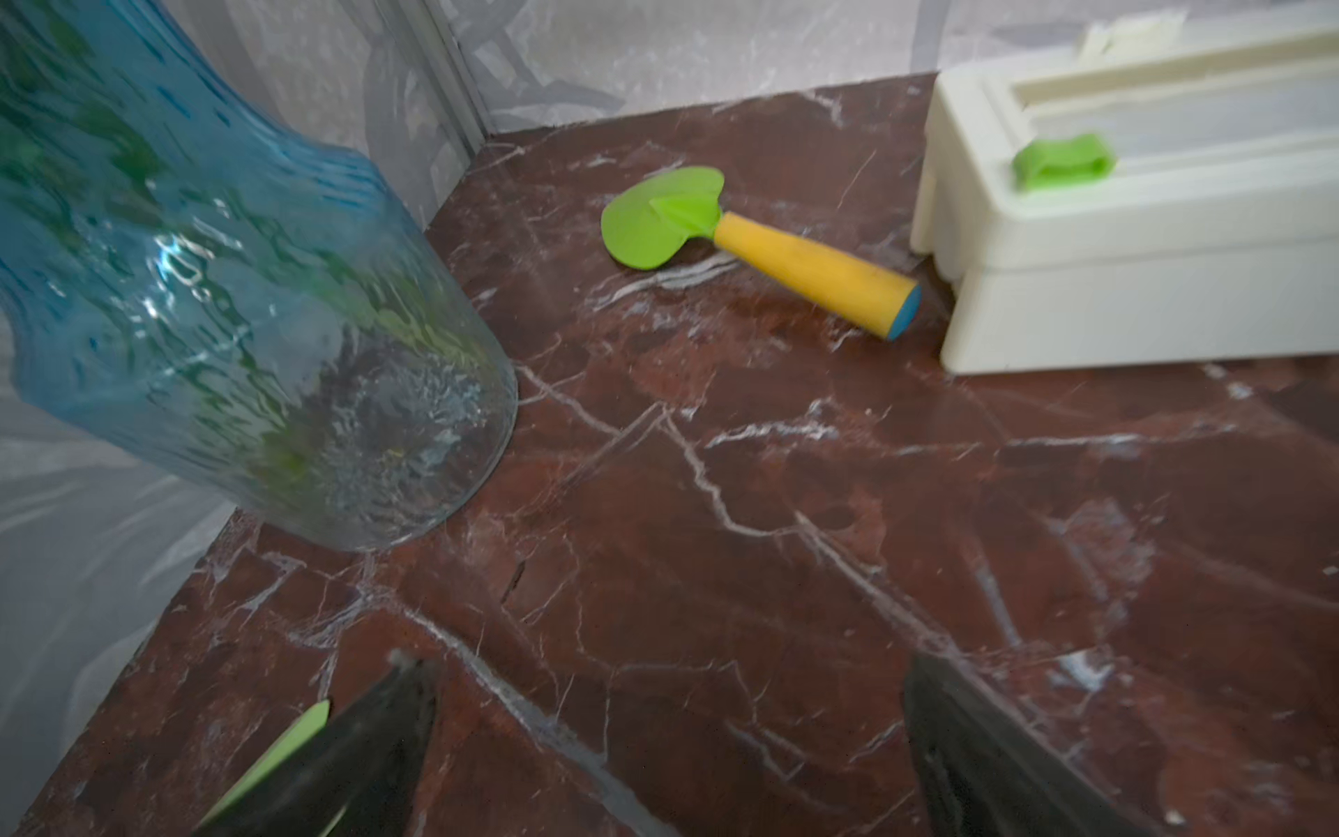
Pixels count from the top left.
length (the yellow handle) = 10.2 cm
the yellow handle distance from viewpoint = 20.4 cm
